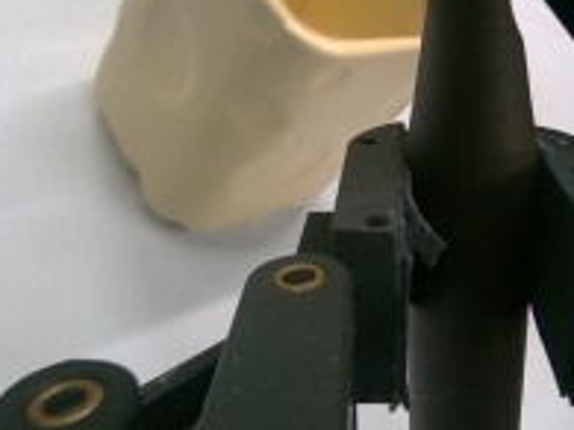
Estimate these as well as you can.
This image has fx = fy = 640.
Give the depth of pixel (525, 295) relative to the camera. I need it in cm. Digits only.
9.3

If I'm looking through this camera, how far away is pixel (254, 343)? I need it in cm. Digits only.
6.4

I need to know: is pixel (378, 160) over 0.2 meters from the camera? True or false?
false

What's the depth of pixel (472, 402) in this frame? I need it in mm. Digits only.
96

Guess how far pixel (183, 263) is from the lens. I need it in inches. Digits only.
9.6

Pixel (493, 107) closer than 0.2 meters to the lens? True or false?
true

